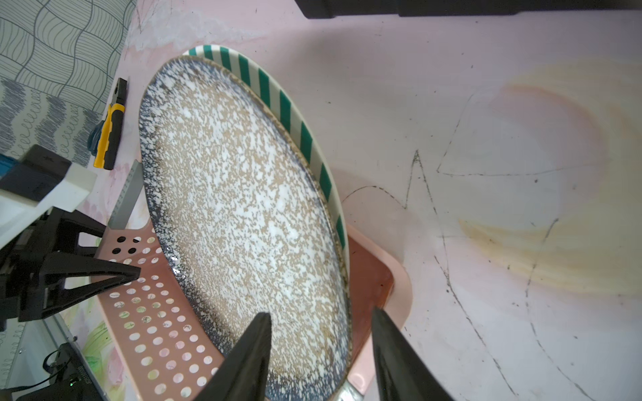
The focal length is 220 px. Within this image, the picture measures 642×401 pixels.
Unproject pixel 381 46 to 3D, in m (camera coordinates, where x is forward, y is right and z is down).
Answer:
(0.230, 0.065, -0.143)

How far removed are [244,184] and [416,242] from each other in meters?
0.145

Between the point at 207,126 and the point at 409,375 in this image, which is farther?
the point at 207,126

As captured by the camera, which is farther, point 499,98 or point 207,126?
point 499,98

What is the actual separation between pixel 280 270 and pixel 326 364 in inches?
2.44

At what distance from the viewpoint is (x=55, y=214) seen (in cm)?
21.7

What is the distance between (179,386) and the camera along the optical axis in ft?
0.653

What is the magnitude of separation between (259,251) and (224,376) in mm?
101

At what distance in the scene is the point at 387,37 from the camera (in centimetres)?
22.9

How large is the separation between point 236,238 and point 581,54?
282 millimetres

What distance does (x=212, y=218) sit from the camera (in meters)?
0.194

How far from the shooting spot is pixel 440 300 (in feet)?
0.580

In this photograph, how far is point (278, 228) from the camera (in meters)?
0.142

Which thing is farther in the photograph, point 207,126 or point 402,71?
point 402,71

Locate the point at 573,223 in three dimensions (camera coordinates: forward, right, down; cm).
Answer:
(15.0, 17.1, 1.7)

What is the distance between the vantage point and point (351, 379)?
0.121 m

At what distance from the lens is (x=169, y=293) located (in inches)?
10.50

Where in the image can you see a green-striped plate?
(282, 104)
